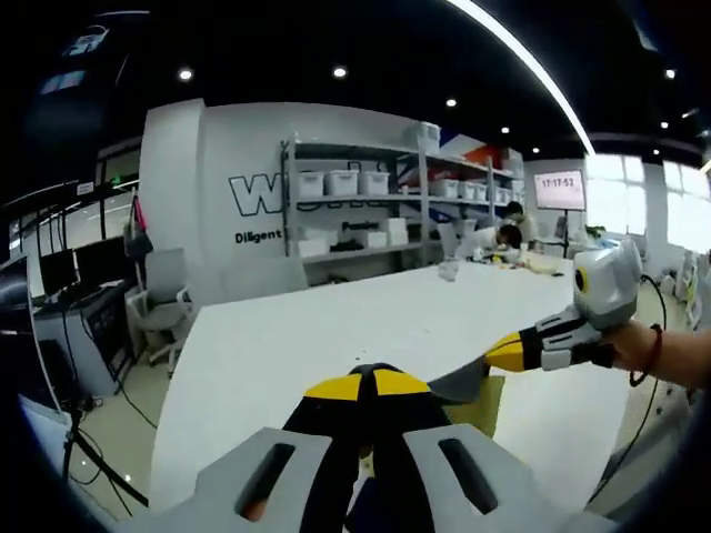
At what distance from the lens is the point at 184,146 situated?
164.4 cm

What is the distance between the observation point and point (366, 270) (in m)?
2.965

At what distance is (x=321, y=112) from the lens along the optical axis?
8.189ft

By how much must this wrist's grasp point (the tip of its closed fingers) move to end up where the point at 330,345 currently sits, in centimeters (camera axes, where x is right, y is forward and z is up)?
(-7.7, 47.6, -16.2)

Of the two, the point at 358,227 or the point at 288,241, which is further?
the point at 358,227

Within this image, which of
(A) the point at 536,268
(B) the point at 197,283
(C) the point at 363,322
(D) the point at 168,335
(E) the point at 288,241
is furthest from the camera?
(E) the point at 288,241

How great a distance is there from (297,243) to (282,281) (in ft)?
3.228

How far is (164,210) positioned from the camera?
166.8cm

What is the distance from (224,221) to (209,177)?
54.0 centimetres

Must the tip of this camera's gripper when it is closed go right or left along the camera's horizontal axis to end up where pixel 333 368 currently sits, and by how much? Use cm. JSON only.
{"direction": "left", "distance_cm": 5.9}

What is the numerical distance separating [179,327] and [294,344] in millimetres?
1500

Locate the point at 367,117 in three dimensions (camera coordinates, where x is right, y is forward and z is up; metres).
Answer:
(0.091, 2.785, 2.050)

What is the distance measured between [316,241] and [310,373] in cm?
177.7

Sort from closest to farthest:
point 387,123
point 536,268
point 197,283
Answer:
point 536,268, point 197,283, point 387,123

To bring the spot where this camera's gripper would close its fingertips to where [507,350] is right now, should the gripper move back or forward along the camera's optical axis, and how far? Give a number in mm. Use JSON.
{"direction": "forward", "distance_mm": 67}

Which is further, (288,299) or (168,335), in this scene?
(168,335)

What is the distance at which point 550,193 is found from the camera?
1.615 metres

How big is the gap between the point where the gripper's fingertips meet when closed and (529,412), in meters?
0.411

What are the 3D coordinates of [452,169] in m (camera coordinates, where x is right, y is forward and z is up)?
(1.431, 3.250, 1.503)

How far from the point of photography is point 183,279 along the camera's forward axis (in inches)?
63.23

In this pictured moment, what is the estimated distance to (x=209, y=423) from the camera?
0.297 m

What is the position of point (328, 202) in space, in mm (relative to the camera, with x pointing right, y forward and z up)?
(-388, 2755, 764)

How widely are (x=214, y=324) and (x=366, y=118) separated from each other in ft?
10.187

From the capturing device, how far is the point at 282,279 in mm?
1123

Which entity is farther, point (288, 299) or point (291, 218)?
point (291, 218)

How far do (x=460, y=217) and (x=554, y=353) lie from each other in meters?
3.978

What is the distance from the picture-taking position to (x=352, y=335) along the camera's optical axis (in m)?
0.652
